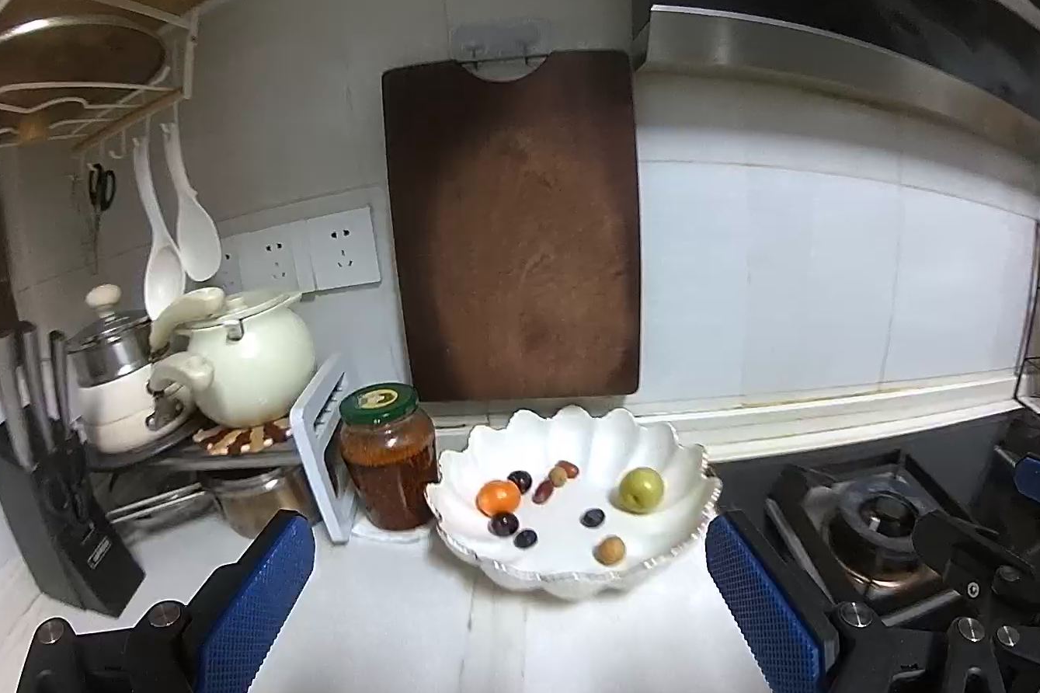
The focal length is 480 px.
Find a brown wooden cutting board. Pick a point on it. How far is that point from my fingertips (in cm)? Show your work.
Where the fingertips would meet: pixel (508, 501), depth ≈ 13.1 cm
Brown wooden cutting board: pixel (513, 180), depth ≈ 47.1 cm
Ahead = object depth - fingertip depth = 47.1 - 13.1 = 34.0 cm
Right of the fingertips ≈ 0.4 cm
Down from the fingertips ≈ -24.0 cm
Total distance = √(ahead² + right² + down²) = √(34.0² + 0.4² + (-24.0)²) = 41.6 cm
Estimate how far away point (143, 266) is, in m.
0.498
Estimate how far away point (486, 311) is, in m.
0.527
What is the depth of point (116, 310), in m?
0.432
